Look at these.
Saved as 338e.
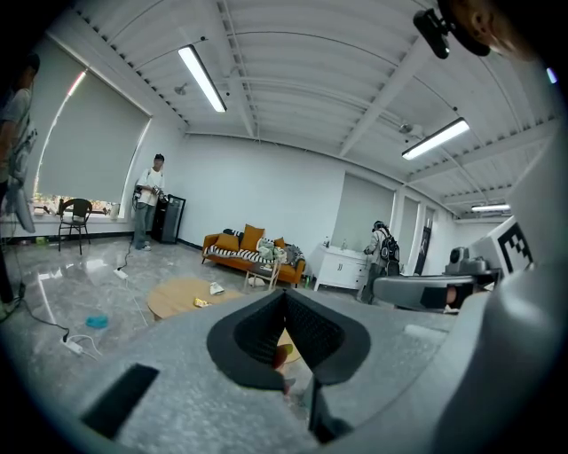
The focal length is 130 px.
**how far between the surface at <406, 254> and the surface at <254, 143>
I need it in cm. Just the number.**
484

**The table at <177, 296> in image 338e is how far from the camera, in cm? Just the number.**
64

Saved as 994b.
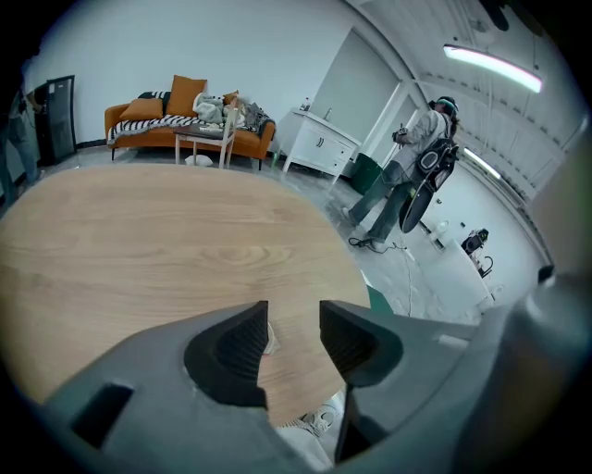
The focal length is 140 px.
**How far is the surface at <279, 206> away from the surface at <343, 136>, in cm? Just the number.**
198

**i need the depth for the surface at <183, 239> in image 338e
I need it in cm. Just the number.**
264

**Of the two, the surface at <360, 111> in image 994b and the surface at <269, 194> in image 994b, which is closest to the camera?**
surface at <269, 194> in image 994b

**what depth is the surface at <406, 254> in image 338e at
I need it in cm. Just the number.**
287

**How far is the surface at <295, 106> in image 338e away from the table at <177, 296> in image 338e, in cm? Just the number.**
274

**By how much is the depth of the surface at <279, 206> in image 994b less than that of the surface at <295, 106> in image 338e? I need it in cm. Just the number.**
145

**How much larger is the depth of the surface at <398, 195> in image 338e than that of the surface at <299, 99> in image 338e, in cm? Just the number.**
117

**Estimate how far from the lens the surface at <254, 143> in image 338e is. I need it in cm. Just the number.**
272

